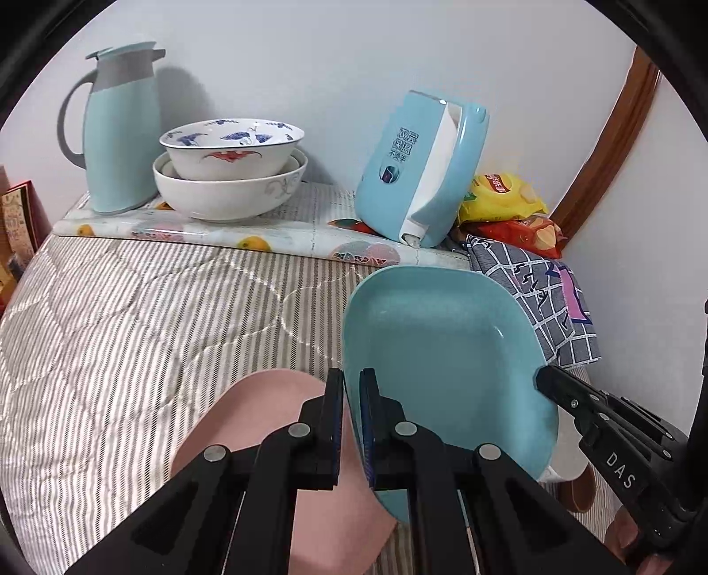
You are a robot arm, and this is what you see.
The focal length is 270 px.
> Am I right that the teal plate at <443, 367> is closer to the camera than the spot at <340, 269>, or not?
yes
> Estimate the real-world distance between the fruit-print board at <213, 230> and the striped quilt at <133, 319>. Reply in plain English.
Roughly 12.6 cm in a straight line.
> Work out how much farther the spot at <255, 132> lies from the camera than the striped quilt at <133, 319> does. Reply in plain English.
The spot at <255, 132> is 12.0 cm farther back.
